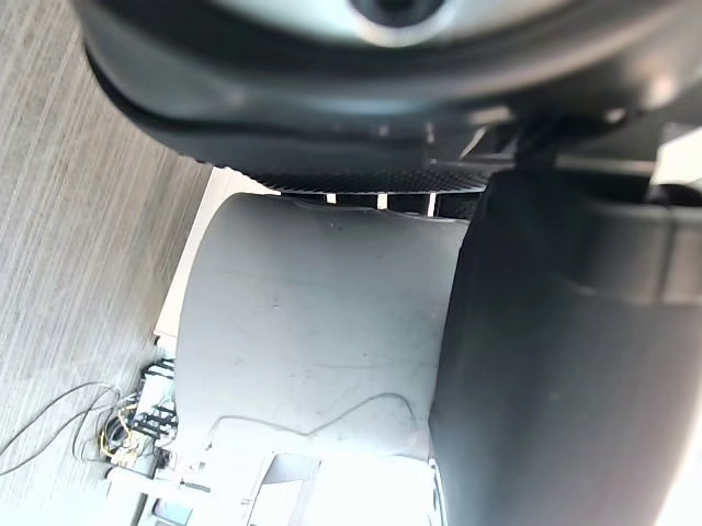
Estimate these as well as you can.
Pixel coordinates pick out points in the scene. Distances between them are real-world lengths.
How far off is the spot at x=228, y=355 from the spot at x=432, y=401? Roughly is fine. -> About 41 millimeters.
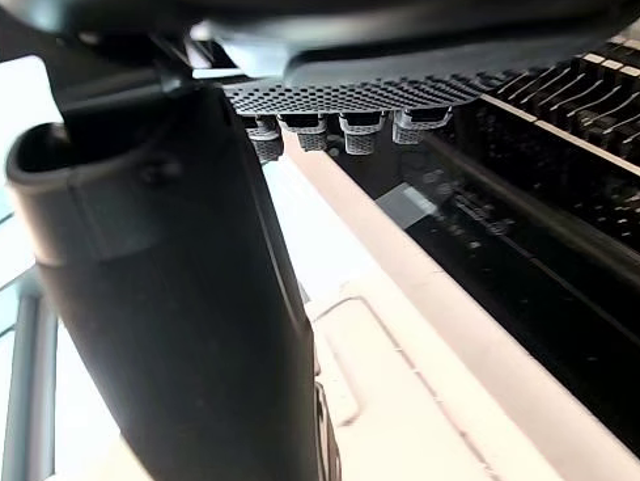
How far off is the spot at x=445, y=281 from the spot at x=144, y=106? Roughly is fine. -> About 283 millimeters.
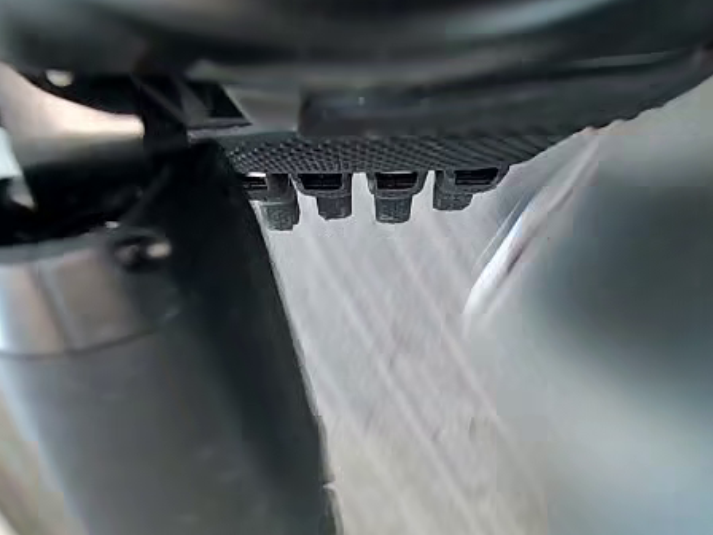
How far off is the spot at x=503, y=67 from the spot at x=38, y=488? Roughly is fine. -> About 1268 millimeters.
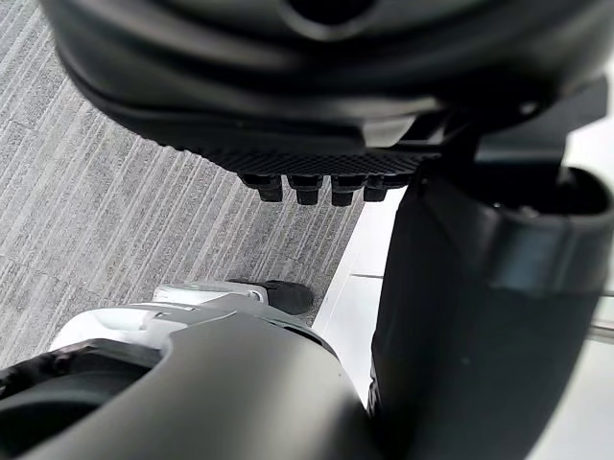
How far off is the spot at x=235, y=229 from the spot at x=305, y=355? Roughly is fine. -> About 549 millimeters.
